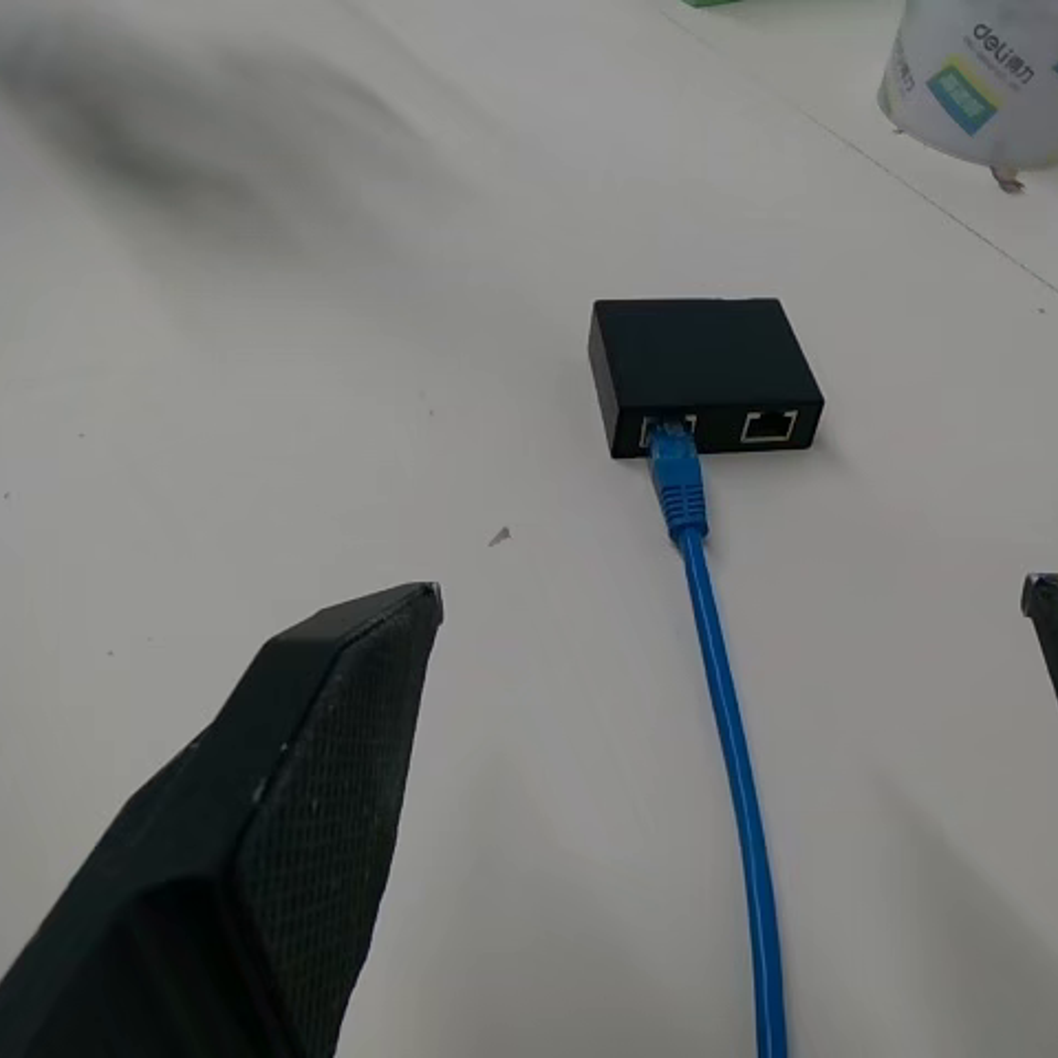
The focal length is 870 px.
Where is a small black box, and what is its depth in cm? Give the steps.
Pixel: (715, 364)
Opposite edges: (595, 380), (811, 369)
Apparent size = √((811 − 595)² + (380 − 369)²) = 216 px
Actual size ≈ 5.8 cm
Distance = focal length × actual size ÷ apparent size = 870 × 5.8 ÷ 216 = 23.4 cm
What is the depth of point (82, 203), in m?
0.266
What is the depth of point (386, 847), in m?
0.083
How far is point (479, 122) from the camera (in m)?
0.335
